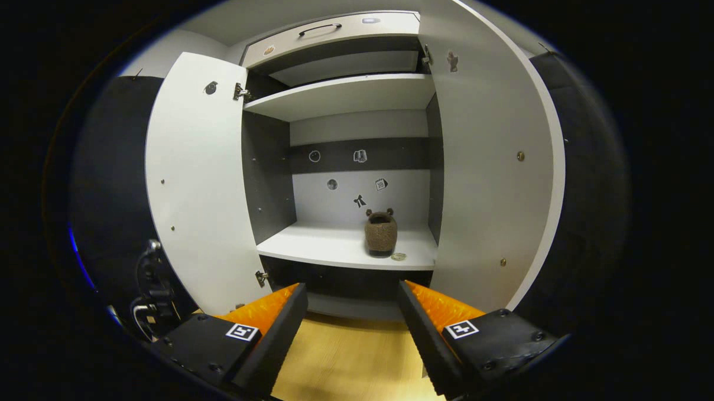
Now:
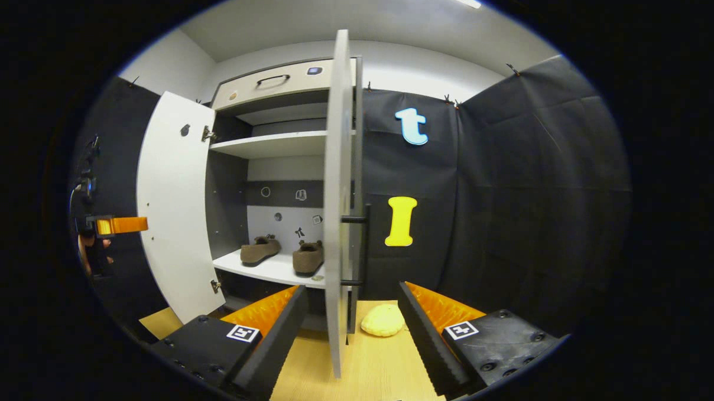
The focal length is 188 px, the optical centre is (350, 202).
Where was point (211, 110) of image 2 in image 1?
[241, 68]
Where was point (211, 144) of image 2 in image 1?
[245, 103]
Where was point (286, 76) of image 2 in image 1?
[337, 25]
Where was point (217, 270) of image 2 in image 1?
[262, 257]
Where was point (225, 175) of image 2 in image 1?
[264, 139]
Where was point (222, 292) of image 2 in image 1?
[269, 285]
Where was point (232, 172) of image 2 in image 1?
[272, 136]
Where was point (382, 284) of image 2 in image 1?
hidden
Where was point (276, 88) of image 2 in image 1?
[326, 36]
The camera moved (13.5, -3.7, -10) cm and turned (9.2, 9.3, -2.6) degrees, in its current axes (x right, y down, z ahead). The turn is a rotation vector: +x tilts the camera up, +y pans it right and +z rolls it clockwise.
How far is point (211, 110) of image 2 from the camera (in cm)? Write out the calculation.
In image 1: (241, 68)
Lens distortion: too large to triangulate
Estimated depth ≈ 43.6 cm
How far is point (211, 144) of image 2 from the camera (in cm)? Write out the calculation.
In image 1: (245, 103)
Lens distortion: too large to triangulate
Estimated depth ≈ 48.6 cm
